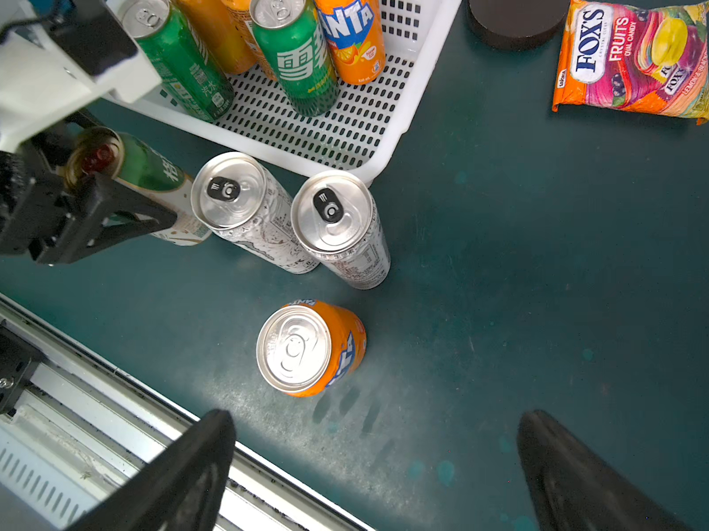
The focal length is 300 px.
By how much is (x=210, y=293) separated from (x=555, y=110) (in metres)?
0.456

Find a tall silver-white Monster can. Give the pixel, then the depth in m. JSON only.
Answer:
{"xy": [235, 194], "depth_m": 0.208}

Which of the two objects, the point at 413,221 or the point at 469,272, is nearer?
the point at 469,272

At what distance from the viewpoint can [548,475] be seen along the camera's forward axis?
2.79 inches

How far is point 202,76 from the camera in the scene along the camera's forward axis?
1.139ft

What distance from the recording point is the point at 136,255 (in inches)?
15.13

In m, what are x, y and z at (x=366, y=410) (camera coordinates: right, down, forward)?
(0.013, 0.137, 0.305)

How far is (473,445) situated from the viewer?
0.283 m

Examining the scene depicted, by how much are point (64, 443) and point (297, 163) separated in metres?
0.380

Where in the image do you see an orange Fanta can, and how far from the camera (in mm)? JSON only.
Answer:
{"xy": [303, 350], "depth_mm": 208}

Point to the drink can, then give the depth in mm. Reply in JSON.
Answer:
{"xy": [151, 178], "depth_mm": 255}

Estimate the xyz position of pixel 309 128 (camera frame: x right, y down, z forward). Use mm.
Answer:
(-56, -165, 384)

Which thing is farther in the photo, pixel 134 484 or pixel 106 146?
pixel 106 146

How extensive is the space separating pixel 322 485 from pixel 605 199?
0.407 m

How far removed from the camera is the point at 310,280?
344 millimetres

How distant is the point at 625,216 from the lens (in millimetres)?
304

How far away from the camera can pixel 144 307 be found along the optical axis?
36.7 cm

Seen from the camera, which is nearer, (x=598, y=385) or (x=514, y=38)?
(x=598, y=385)

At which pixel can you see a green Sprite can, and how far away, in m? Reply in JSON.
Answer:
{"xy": [300, 63], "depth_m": 0.301}

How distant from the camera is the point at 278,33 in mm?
275

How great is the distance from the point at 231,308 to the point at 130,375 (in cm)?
13.2
